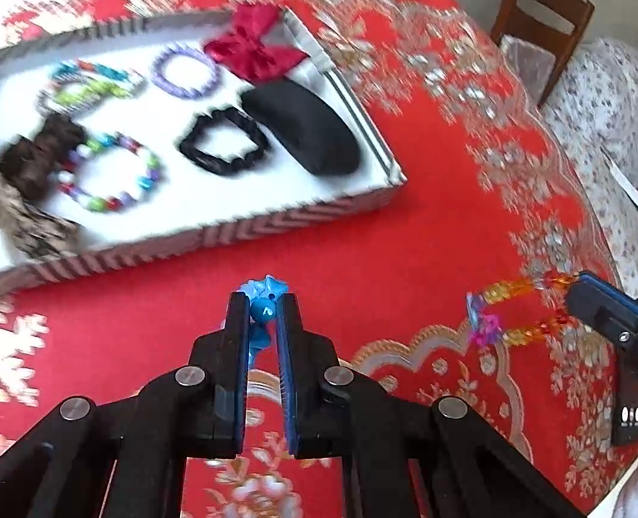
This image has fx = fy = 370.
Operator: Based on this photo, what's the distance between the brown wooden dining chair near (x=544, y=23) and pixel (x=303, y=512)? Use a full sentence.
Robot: The brown wooden dining chair near (x=544, y=23) and pixel (x=303, y=512) sit about 126.6 cm from each other.
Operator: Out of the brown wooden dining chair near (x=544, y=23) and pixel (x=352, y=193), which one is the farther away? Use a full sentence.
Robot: As for the brown wooden dining chair near (x=544, y=23) and pixel (x=352, y=193), the farther away is the brown wooden dining chair near (x=544, y=23).
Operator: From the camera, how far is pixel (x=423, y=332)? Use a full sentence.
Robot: Along the camera's viewing axis, pixel (x=423, y=332) is 25.6 cm out.
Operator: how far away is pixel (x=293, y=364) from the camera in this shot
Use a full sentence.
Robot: Along the camera's viewing axis, pixel (x=293, y=364) is 9.1 cm out.
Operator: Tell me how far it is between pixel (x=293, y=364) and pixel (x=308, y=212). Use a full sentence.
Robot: distance from pixel (x=293, y=364) to pixel (x=308, y=212) is roughly 15.5 cm
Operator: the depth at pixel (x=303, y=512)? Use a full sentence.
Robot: From where the picture was taken, pixel (x=303, y=512) is about 18.6 cm away.
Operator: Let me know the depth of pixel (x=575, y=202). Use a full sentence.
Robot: The depth of pixel (x=575, y=202) is 39.9 cm.
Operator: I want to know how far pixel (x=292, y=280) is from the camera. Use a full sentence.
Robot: The distance from the camera to pixel (x=292, y=280) is 24.1 cm.
